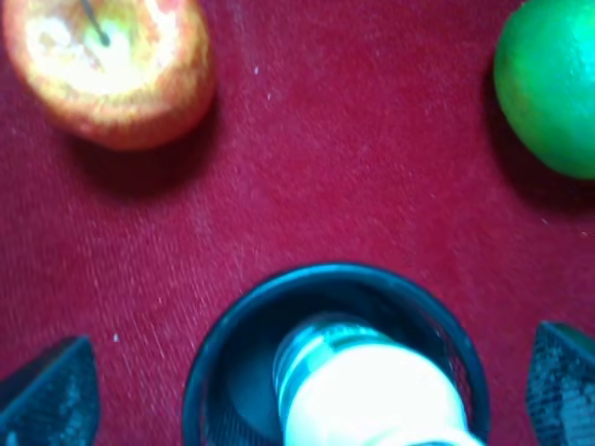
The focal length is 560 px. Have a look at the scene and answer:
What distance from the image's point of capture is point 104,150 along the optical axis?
257mm

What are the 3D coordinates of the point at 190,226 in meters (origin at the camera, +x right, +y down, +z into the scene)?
(-0.050, 0.001, 0.259)

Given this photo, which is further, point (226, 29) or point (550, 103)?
point (226, 29)

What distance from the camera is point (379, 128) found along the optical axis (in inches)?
10.51

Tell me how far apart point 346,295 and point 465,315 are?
5.9cm

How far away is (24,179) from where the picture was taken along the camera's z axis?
25.5 centimetres

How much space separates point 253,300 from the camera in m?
0.193

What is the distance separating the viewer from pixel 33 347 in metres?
0.253

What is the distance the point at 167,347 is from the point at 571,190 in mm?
203

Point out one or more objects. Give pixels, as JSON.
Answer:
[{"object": "bottle", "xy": [371, 395]}]

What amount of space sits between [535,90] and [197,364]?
16.6cm

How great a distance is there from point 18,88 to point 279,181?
12.3 cm

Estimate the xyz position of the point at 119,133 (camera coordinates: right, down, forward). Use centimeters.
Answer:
(-6.5, -3.3, 20.5)

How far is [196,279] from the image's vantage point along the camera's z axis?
25.9 cm

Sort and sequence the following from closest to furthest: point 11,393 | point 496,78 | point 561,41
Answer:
point 11,393 < point 561,41 < point 496,78

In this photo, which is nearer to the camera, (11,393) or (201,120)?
(11,393)

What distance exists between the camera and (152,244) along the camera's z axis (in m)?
0.258

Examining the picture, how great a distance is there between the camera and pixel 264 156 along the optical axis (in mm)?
263
